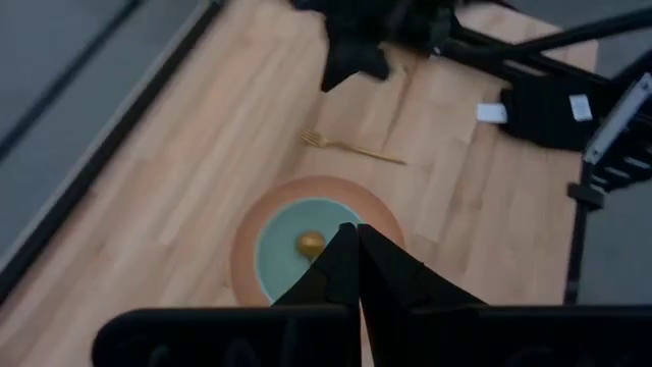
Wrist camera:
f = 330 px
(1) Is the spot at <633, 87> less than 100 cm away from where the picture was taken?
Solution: Yes
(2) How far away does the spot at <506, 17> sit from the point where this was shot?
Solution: ~69.5 cm
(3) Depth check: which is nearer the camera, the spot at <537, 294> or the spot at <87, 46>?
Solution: The spot at <537, 294>
